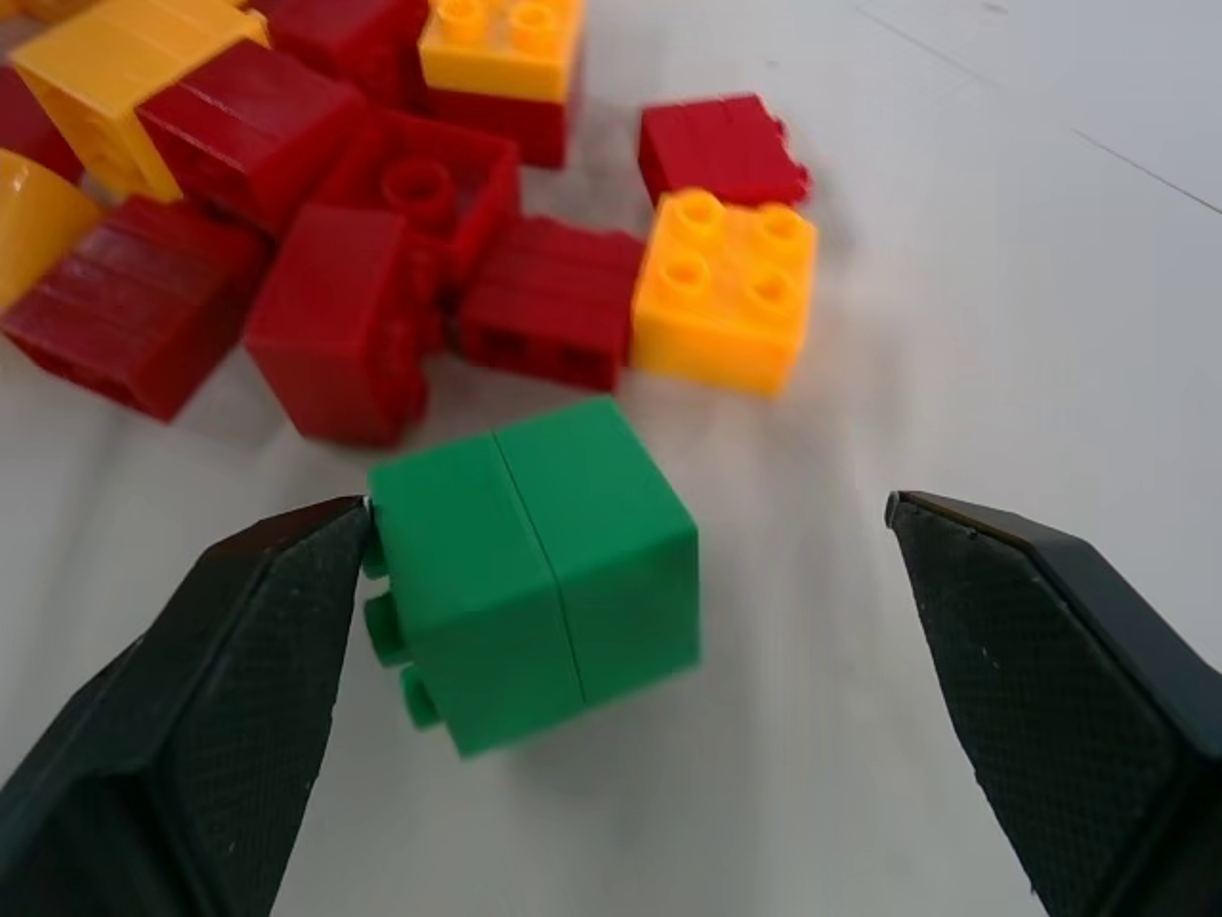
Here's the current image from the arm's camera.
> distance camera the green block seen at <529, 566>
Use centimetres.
Around 9.4 centimetres.
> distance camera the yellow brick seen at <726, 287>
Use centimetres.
Around 14.4 centimetres.
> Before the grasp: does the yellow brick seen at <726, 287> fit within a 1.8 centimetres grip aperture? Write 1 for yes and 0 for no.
0
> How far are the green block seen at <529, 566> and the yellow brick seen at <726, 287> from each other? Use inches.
Around 3.0 inches.
